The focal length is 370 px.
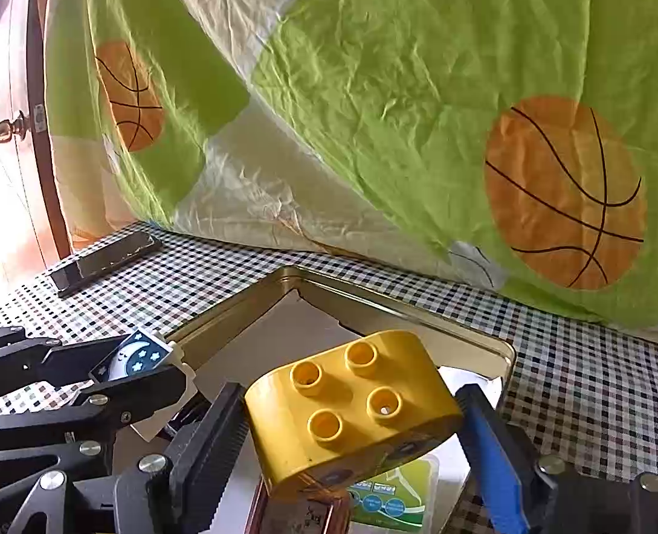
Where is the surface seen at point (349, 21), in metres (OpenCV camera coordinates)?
(0.014, -0.208, 0.264)

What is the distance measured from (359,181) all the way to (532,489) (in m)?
0.315

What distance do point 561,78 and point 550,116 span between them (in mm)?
34

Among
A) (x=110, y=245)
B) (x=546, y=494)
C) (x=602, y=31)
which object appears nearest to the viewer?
(x=546, y=494)

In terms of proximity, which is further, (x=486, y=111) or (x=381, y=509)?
(x=486, y=111)

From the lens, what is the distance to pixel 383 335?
0.105 m

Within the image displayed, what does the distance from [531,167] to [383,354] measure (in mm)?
237

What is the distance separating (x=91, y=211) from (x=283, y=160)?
16.08 inches

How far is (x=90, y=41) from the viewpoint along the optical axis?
0.390 m

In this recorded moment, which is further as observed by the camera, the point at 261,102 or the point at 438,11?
the point at 261,102

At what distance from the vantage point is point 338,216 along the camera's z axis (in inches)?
15.20

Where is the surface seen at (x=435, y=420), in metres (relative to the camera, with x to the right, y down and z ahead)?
(0.027, 0.039, 0.086)

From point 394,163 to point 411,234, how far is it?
0.077 m

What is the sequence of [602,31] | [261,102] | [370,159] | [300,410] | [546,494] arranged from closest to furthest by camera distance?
[546,494], [300,410], [602,31], [370,159], [261,102]

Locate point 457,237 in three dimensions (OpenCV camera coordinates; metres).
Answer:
(0.115, -0.028, 0.321)

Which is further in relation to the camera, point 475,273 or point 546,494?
point 475,273

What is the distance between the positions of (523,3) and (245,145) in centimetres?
31.0

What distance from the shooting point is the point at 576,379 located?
0.806ft

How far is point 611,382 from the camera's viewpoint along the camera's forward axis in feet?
0.774

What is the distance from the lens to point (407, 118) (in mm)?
286

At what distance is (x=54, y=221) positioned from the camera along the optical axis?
57.6 cm

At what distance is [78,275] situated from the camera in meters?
0.384

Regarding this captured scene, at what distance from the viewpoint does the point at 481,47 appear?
231 millimetres
